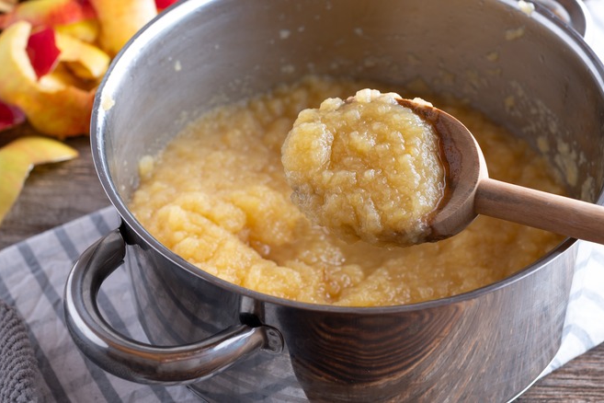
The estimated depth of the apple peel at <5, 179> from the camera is 64 centimetres.
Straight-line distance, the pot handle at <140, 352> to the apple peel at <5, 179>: 22 centimetres.
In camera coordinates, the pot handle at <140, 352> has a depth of 45 centimetres.
